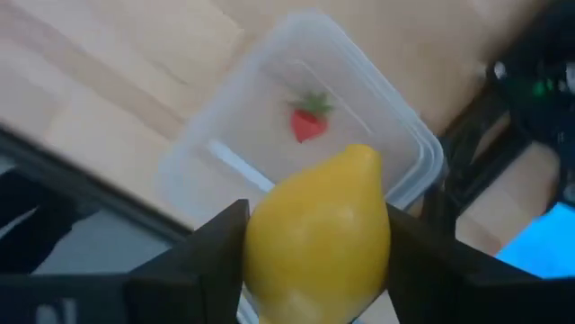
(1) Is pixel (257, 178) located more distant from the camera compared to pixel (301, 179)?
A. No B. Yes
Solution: B.
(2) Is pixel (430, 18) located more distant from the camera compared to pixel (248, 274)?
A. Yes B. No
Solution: A.
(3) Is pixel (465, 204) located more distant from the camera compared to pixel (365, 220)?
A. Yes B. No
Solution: A.
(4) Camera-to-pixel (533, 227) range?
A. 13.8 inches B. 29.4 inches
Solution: A.
